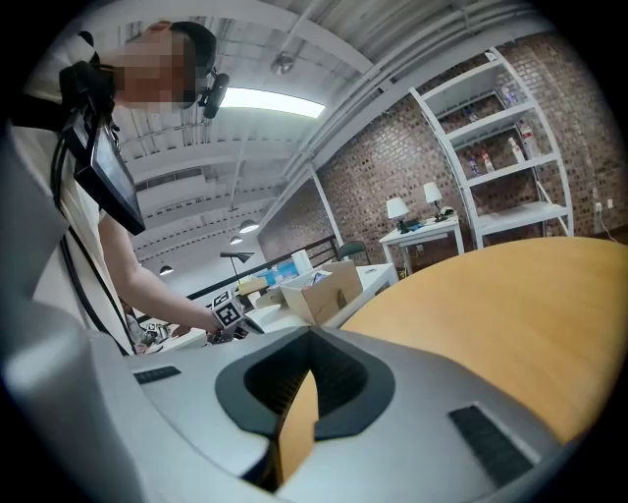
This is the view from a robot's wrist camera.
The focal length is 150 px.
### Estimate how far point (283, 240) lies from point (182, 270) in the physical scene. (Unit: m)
~3.295 m

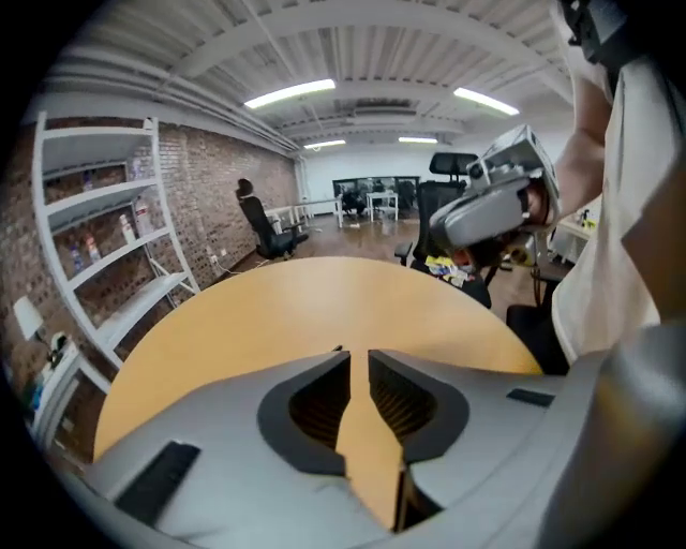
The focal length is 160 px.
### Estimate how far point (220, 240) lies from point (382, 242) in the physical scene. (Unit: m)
~2.643 m

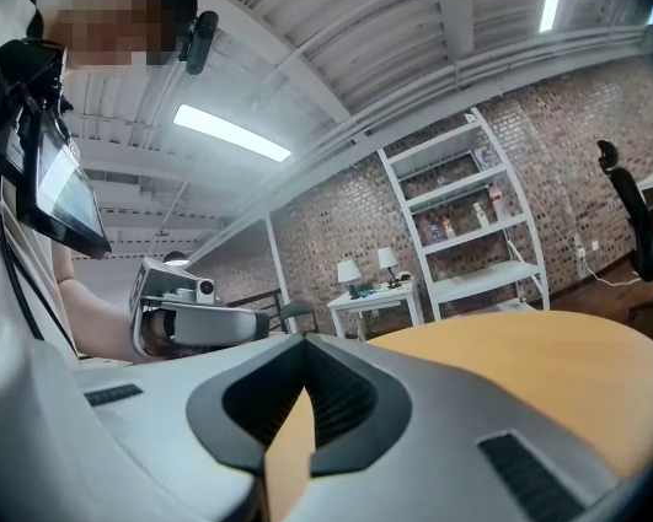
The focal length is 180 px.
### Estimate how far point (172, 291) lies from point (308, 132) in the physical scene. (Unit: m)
~2.624 m

